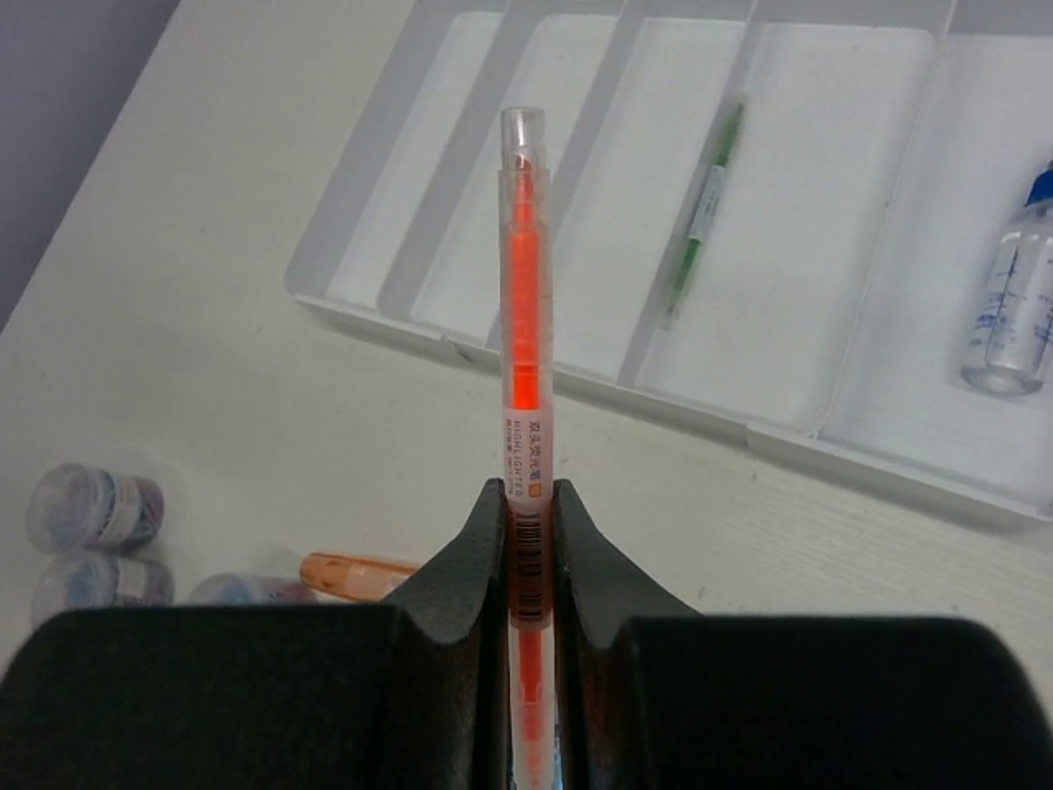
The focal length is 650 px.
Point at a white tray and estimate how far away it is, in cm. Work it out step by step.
Pixel: (897, 132)
Edges: (292, 263), (989, 263)
Span in pixels = 989 - 292 = 697 px
True span: about 40.4 cm
Distance = focal length * true span / span in pixels = 650 * 40.4 / 697 = 37.7 cm
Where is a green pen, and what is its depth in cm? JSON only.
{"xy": [714, 181], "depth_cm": 37.5}
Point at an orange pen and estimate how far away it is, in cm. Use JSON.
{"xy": [524, 171], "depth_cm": 11.2}
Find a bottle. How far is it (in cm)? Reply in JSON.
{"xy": [1011, 336], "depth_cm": 28.7}
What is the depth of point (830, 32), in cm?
38.1
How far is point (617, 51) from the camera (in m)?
0.422
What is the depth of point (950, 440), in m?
0.305
